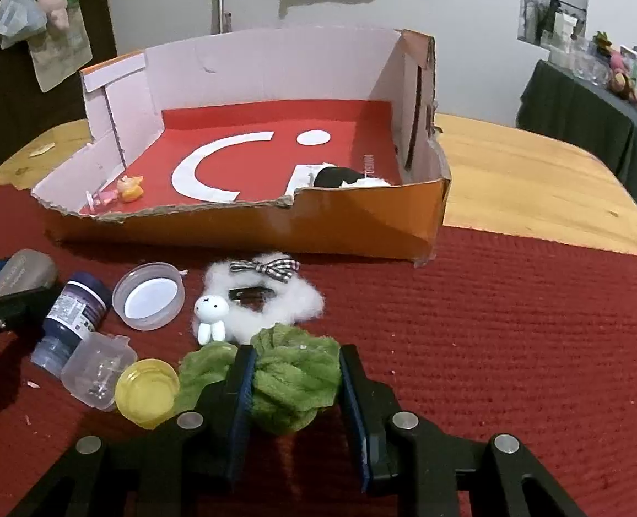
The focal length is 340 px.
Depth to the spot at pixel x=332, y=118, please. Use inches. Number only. 13.1
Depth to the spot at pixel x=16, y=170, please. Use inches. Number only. 14.4
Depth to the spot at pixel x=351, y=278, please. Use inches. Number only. 7.2
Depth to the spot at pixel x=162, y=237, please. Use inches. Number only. 7.3
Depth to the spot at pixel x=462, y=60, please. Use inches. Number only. 40.8
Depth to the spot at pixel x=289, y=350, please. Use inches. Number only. 4.1
